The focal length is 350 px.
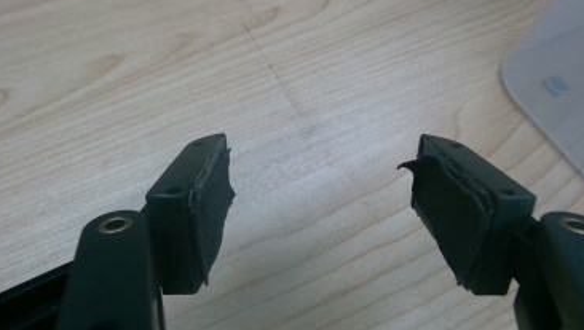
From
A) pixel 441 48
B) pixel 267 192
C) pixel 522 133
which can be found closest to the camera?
pixel 267 192

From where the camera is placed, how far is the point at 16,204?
0.439 ft

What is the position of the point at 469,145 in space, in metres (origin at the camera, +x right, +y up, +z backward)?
(0.082, 0.009, -0.158)

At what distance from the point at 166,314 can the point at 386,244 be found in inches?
3.32

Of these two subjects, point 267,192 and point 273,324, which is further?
point 267,192

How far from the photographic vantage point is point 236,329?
4.67 inches

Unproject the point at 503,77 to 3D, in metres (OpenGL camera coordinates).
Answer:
(0.107, 0.044, -0.172)

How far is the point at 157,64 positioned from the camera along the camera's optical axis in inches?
6.62

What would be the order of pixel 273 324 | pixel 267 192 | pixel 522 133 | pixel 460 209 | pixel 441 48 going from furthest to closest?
1. pixel 441 48
2. pixel 522 133
3. pixel 267 192
4. pixel 273 324
5. pixel 460 209

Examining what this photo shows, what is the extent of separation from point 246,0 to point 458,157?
0.151 metres

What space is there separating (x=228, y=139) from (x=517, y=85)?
0.461 feet

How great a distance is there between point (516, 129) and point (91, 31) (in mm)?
215

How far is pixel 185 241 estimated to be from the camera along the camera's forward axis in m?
0.077

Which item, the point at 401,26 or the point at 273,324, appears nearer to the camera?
the point at 273,324

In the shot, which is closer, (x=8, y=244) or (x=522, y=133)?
(x=8, y=244)

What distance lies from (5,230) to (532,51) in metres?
0.243

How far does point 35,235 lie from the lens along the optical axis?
12.9cm

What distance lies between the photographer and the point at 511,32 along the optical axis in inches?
7.56

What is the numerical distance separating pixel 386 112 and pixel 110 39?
5.55 inches

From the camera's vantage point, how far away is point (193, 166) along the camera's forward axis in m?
0.088

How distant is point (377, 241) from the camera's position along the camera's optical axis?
0.135 m

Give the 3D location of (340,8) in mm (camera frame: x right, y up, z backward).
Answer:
(27, 87, -193)

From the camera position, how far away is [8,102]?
0.504 feet
